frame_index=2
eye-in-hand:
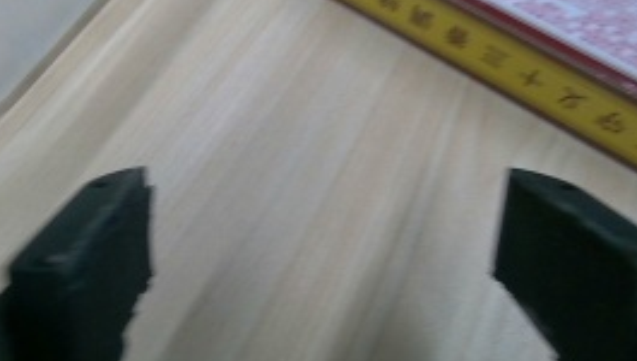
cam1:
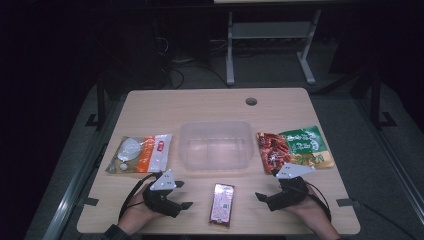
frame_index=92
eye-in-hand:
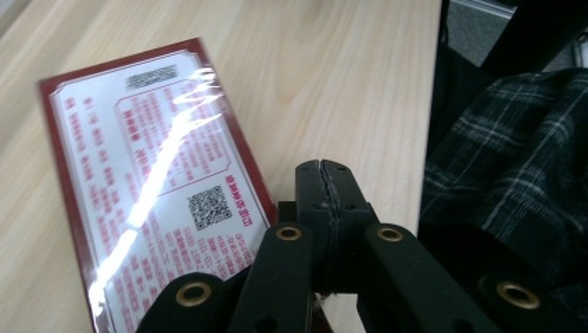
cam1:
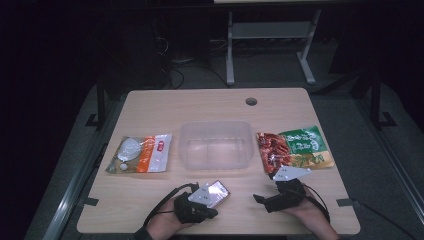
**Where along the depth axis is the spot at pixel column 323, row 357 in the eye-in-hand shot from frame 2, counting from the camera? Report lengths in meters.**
approx. 0.121 m

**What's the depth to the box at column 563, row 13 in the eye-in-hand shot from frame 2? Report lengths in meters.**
approx. 0.144 m

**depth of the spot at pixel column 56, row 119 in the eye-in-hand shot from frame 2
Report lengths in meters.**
approx. 0.141 m

